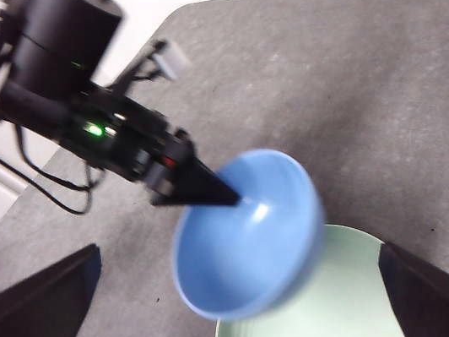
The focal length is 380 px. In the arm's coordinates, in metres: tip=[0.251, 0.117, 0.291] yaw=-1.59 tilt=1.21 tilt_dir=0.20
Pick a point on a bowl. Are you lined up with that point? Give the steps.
Bowl: pixel (246, 233)
Spot straight below the gripper: below the image
Error right in the image ≈ -0.087 m
Error up in the image ≈ 0.138 m
Image right, in the arm's axes = (cos(yaw), sin(yaw)) = (cos(-1.59), sin(-1.59)) = (-0.019, -1.000)
Image up, in the arm's axes = (-sin(yaw), cos(yaw)) = (1.000, -0.019)
Move = error right * image right + error up * image up = -0.087 * (-0.019, -1.000) + 0.138 * (1.000, -0.019) = (0.140, 0.084) m
New position = tip + move = (0.251, 0.117) + (0.140, 0.084) = (0.391, 0.201) m
Distance to move = sqrt(0.140^2 + 0.084^2) = 0.163 m
Lined up (within 0.02 m)? 0.163 >= 0.02, so no
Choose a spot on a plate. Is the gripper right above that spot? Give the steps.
Plate: pixel (342, 317)
Spot straight below the gripper: below the image
Error right in the image ≈ -0.033 m
Error up in the image ≈ 0.082 m
Image right, in the arm's axes = (cos(yaw), sin(yaw)) = (cos(-1.59), sin(-1.59)) = (-0.019, -1.000)
Image up, in the arm's axes = (-sin(yaw), cos(yaw)) = (1.000, -0.019)
Move = error right * image right + error up * image up = -0.033 * (-0.019, -1.000) + 0.082 * (1.000, -0.019) = (0.083, 0.031) m
New position = tip + move = (0.251, 0.117) + (0.083, 0.031) = (0.334, 0.148) m
Distance to move = sqrt(0.083^2 + 0.031^2) = 0.089 m
Lined up (within 0.02 m)? 0.089 >= 0.02, so no
